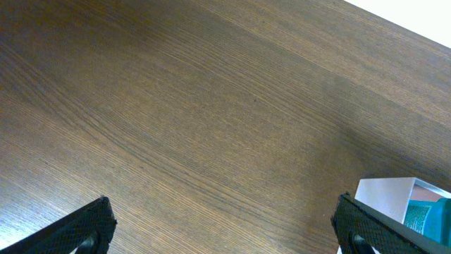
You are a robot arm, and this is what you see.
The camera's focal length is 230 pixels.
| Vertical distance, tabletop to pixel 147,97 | 0.0 centimeters |
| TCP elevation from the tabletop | 23.0 centimeters |
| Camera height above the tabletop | 33.1 centimeters |
